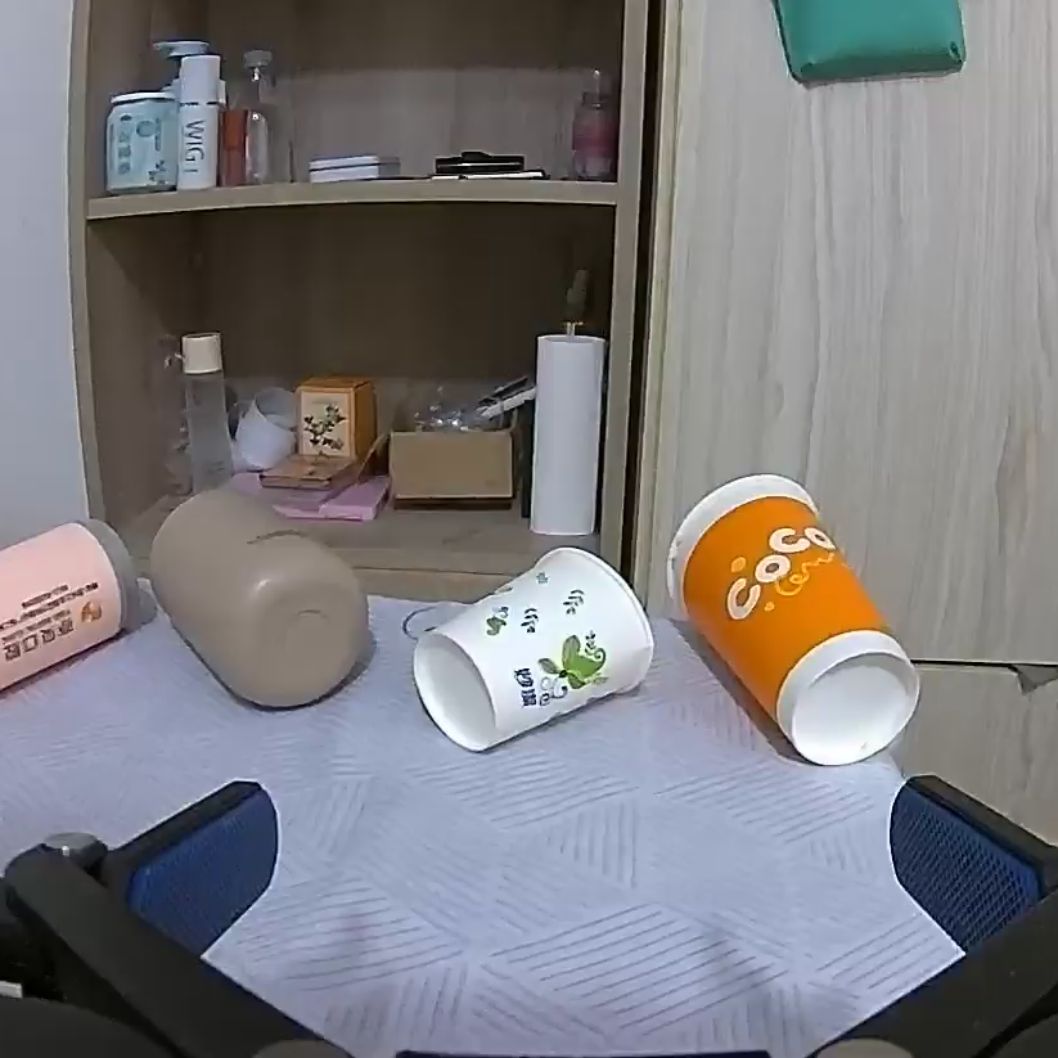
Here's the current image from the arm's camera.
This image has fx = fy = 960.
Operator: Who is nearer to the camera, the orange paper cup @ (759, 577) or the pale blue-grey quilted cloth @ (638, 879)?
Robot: the pale blue-grey quilted cloth
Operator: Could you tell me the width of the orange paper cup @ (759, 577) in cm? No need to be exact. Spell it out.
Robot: seven centimetres
